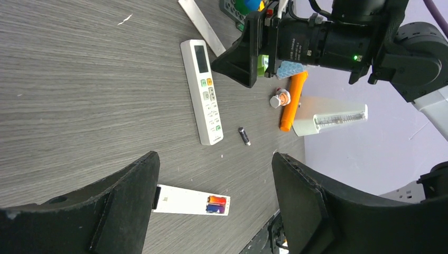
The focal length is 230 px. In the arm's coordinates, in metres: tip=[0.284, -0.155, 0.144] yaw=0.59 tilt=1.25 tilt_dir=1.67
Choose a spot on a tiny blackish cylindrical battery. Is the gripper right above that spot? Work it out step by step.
Tiny blackish cylindrical battery: at (244, 136)
Where the gripper would land: (108, 155)
Gap right in the image ≈ 0.262 m
Gap up in the image ≈ 0.037 m
Image right, in the arm's axes = (cos(yaw), sin(yaw)) = (cos(0.59), sin(0.59)) = (0.831, 0.556)
Image up, in the arm's axes = (-sin(yaw), cos(yaw)) = (-0.556, 0.831)
Move = gap right · image right + gap up · image up = 0.262 · (0.831, 0.556) + 0.037 · (-0.556, 0.831) = (0.197, 0.176) m
Goal = tip + move = (0.284, -0.155) + (0.197, 0.176) = (0.481, 0.021) m
Distance to move = √(0.197² + 0.176²) = 0.264 m
Lined up (within 0.02 m)? 0.264 ≥ 0.02, so no
